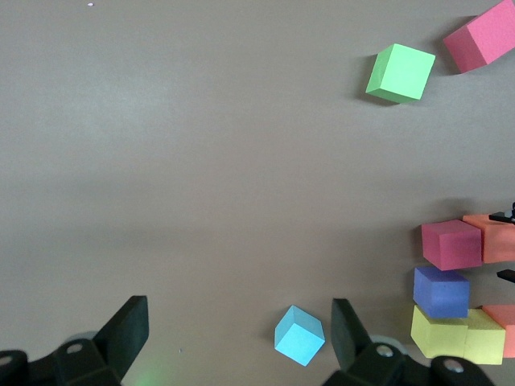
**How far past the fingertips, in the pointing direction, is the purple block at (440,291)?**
12.1 inches

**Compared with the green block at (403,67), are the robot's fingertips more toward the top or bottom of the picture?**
Bottom

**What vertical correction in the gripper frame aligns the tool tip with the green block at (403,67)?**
8.5 inches up

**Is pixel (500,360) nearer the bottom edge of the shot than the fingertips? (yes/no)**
Yes

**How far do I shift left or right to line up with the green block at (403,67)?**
8.1 inches right

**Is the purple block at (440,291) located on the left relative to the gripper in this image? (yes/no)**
No

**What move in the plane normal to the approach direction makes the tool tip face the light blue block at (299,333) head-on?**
2.9 inches right, 7.5 inches down

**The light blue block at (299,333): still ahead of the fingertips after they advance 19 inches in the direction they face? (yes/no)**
No

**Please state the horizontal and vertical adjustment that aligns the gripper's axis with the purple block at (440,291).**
11.4 inches right, 4.5 inches down

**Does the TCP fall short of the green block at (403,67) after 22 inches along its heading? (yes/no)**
No

